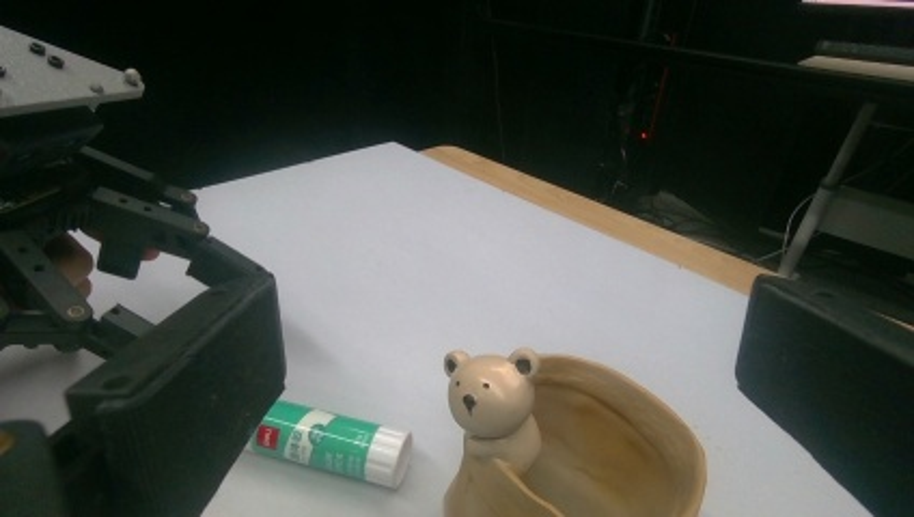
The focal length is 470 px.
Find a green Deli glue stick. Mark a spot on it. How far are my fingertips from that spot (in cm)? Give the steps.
Where the fingertips would meet: at (494, 294), depth: about 11.2 cm
Green Deli glue stick: at (330, 442), depth: about 21.0 cm
Forward = object depth - fingertip depth = 21.0 - 11.2 = 9.8 cm
Right of the fingertips: about -6.6 cm
Down from the fingertips: about 7.4 cm
Straight-line distance = sqrt(forward^2 + right^2 + down^2) = sqrt(9.8^2 + (-6.6)^2 + 7.4^2) = 13.9 cm
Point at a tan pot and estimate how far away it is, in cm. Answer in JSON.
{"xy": [619, 462], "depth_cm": 19.2}
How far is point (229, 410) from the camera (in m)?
0.070
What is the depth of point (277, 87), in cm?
103.7
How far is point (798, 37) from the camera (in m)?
1.497
